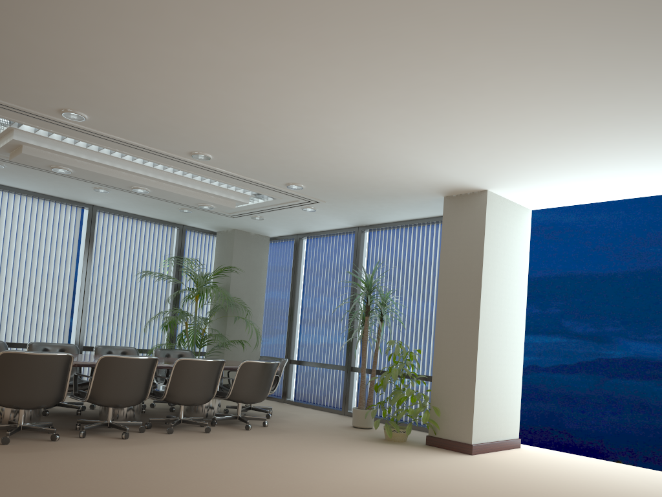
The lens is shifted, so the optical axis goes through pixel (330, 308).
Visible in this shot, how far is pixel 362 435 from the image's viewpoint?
725cm

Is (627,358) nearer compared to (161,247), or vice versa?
(161,247)

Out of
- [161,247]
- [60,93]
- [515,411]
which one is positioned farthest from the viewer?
[161,247]

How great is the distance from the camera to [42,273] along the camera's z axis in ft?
28.8

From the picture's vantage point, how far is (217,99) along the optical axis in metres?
4.63

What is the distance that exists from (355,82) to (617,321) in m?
29.4

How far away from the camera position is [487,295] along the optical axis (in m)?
6.63

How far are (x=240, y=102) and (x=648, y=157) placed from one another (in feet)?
12.1

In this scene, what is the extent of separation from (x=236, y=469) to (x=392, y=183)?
144 inches

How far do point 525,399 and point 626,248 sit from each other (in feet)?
31.1

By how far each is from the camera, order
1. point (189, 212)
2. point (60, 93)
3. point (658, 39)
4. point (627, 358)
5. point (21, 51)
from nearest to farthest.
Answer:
1. point (658, 39)
2. point (21, 51)
3. point (60, 93)
4. point (189, 212)
5. point (627, 358)

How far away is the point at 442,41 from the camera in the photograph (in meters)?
3.50

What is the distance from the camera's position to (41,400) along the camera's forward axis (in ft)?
17.5

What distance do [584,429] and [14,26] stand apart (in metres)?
31.2

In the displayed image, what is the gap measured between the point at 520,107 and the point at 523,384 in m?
28.5

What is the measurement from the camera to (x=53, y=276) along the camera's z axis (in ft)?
29.2

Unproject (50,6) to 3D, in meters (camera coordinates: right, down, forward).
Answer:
(-1.70, -1.83, 3.45)

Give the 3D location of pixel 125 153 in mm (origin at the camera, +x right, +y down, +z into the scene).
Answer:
(-2260, -1705, 6256)

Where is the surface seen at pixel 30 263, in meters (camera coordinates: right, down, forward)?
(-4.55, -0.69, 8.62)

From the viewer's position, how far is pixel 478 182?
6360 millimetres

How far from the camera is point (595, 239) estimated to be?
1193 inches

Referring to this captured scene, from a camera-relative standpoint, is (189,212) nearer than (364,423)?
No

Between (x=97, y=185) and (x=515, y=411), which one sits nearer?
(x=515, y=411)
